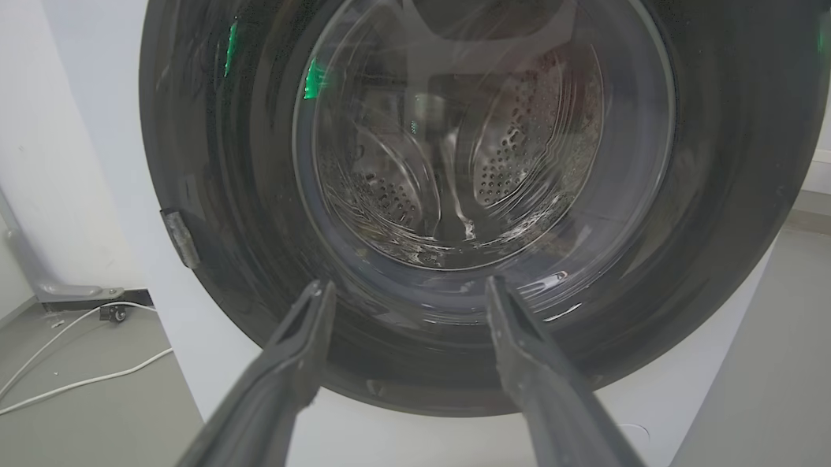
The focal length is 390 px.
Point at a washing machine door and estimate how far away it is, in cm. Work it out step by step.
Pixel: (736, 190)
Opposite edges: (161, 205), (791, 205)
Apparent size = 791 - 161 = 630 px
Real size ≈ 49.3 cm
Distance = focal length · real size / apparent size = 390 · 49.3 / 630 = 30.5 cm
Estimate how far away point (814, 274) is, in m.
1.031
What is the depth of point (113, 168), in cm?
29.7
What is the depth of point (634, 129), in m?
0.338
